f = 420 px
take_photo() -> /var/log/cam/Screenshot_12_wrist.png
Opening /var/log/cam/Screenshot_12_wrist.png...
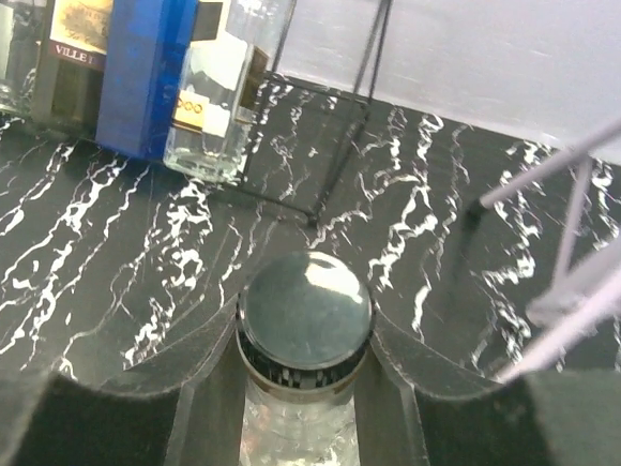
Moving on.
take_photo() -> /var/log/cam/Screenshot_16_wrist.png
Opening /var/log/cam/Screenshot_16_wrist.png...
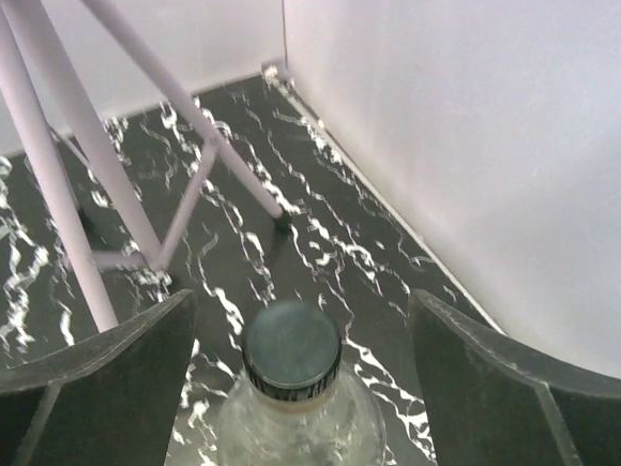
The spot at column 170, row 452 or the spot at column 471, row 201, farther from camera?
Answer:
the spot at column 471, row 201
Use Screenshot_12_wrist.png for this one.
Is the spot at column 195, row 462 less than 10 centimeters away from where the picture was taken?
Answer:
yes
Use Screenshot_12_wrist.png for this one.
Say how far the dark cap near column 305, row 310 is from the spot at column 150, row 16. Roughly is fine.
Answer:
39 centimeters
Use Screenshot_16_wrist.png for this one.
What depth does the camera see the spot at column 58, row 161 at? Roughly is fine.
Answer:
23 centimeters
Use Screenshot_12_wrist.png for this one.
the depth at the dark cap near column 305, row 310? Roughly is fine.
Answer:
11 centimeters
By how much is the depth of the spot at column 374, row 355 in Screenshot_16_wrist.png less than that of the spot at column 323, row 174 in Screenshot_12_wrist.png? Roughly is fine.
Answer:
11 centimeters
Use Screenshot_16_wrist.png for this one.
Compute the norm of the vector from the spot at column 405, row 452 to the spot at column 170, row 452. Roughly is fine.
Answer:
19 centimeters
